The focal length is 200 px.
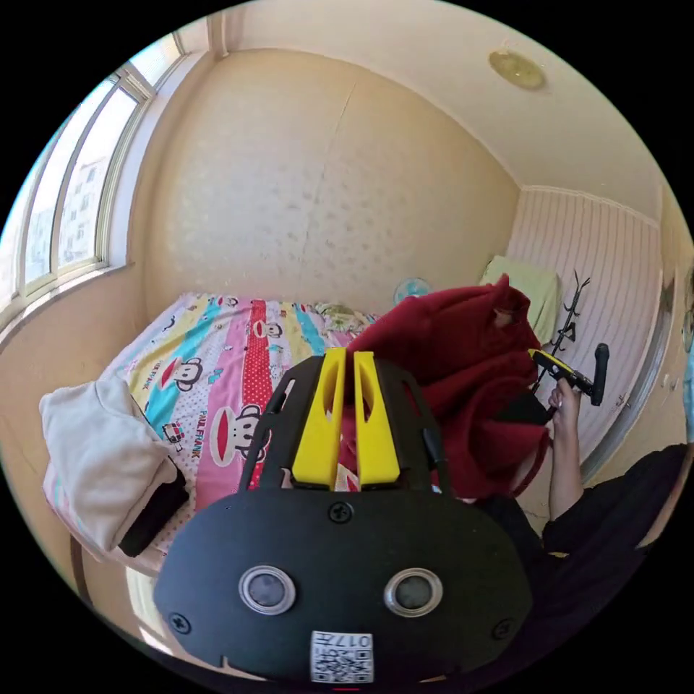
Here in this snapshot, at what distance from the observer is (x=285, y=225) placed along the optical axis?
1.376m

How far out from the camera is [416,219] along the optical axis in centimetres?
163.6

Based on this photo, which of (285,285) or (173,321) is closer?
(173,321)

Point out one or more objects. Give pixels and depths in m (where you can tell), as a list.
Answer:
- big window (63, 203)
- cartoon monkey sheet (217, 375): 0.694 m

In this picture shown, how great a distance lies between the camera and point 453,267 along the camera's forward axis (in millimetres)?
2042

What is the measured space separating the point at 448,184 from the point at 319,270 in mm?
1639

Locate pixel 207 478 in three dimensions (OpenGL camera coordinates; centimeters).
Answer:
(-34.3, -29.9, -36.2)

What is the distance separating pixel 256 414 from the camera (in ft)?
1.938

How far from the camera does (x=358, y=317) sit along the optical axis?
5.798 feet

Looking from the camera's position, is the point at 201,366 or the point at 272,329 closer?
the point at 201,366

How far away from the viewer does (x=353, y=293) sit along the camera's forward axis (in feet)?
6.044

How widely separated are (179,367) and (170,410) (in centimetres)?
23.8

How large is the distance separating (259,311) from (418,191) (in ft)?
5.859

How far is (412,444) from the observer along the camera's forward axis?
71mm

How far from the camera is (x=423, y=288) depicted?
1661 millimetres

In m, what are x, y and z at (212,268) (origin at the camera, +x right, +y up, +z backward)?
(-1.128, 0.695, -1.352)

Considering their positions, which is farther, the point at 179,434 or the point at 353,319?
the point at 353,319

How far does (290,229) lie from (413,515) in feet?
5.817
